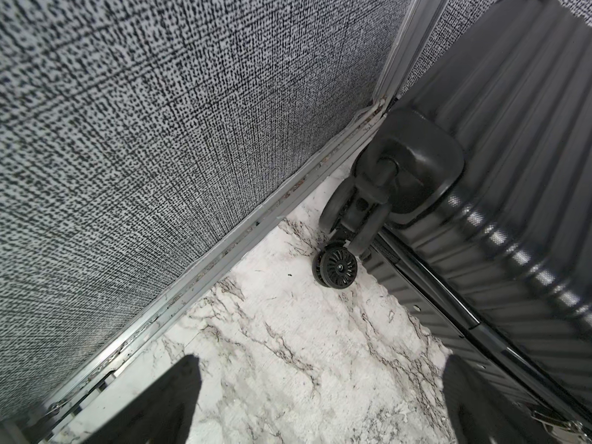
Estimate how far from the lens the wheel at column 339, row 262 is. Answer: ~31.7 cm
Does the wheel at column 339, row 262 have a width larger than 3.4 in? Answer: no
